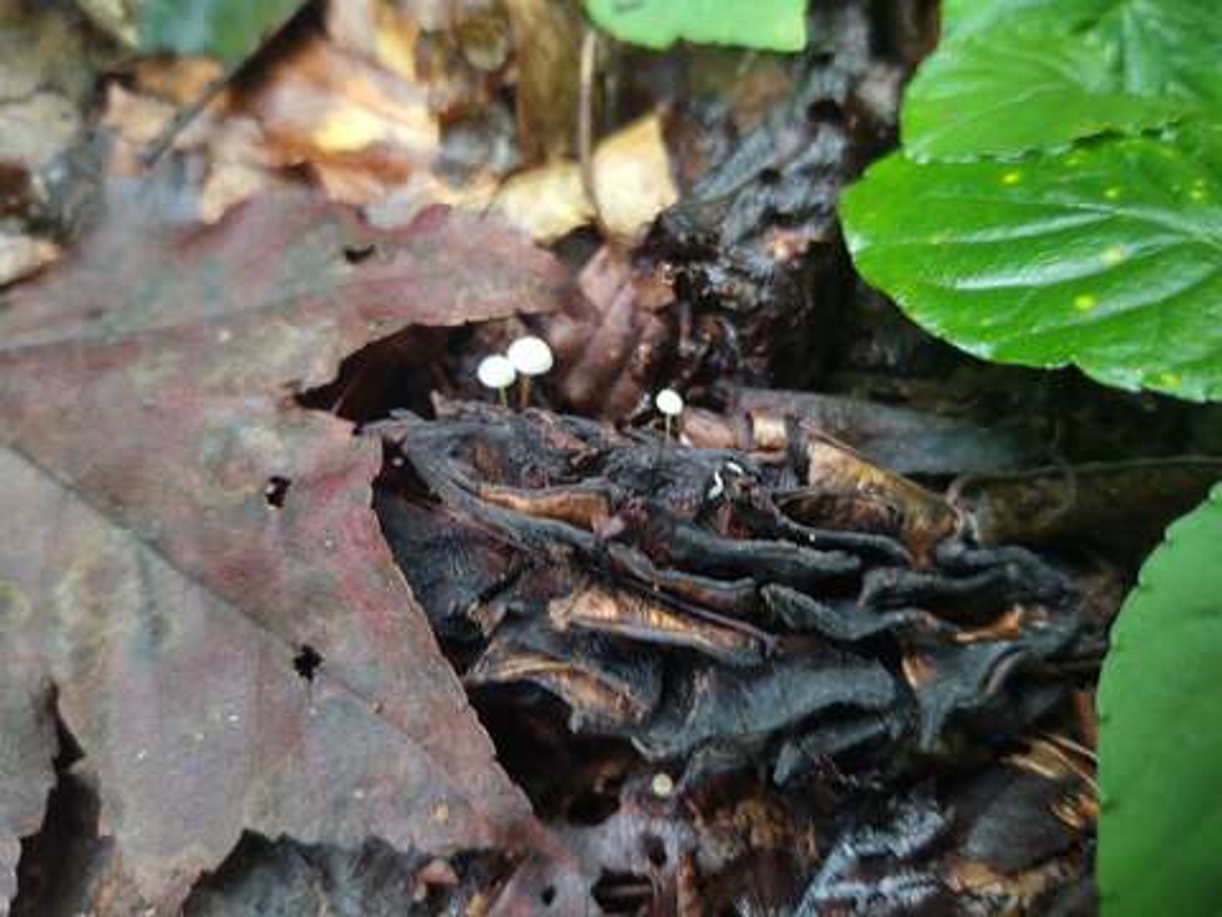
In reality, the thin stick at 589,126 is 2 mm wide.
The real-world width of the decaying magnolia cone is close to 39 mm.
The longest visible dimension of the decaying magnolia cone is 75 mm.
